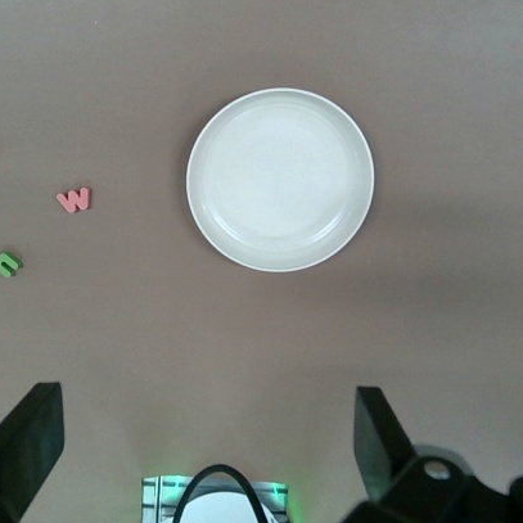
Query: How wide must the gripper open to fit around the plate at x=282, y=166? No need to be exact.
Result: Roughly 0.20 metres.
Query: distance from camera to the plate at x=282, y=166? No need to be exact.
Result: Roughly 0.54 metres.
